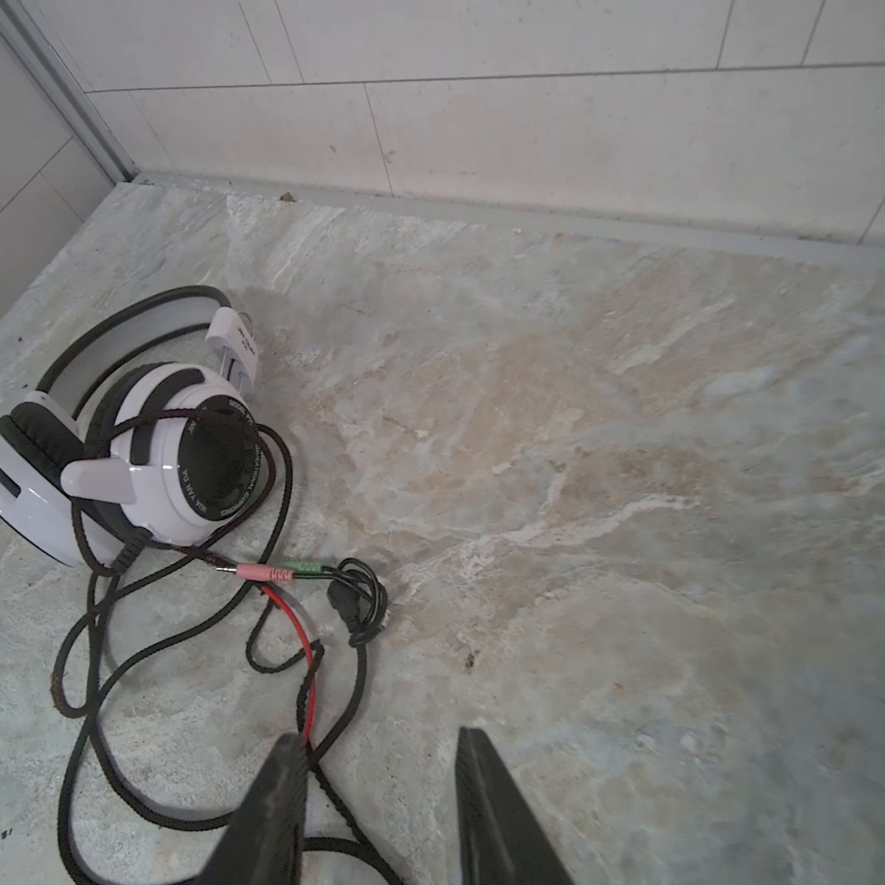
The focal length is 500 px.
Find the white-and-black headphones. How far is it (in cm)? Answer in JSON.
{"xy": [175, 477], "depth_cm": 25.5}
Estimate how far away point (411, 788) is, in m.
0.229
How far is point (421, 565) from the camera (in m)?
0.274
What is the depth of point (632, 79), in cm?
29.2
